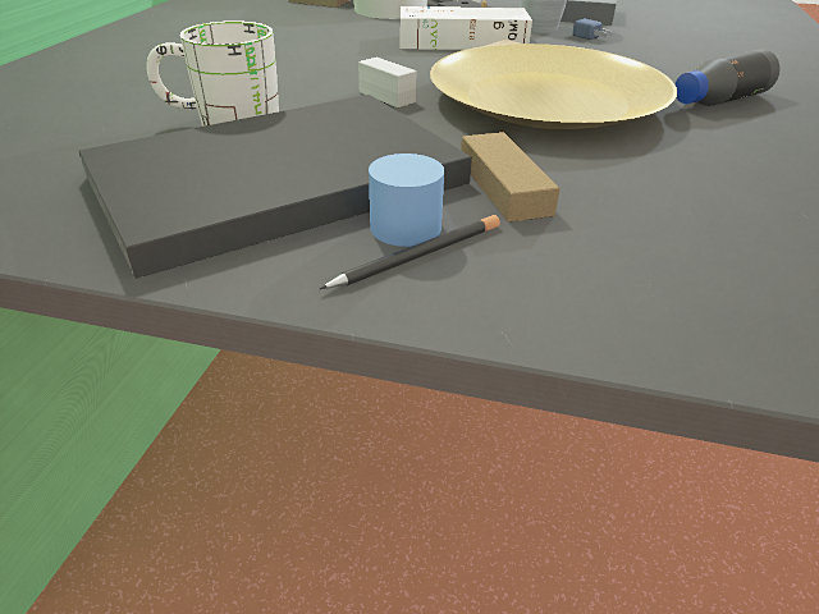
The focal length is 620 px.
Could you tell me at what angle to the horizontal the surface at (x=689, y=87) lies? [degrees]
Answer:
90
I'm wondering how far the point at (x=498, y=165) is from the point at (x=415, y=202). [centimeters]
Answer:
10
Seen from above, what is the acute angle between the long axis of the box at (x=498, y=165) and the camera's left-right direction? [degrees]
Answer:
75
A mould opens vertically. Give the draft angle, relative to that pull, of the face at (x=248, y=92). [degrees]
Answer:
3
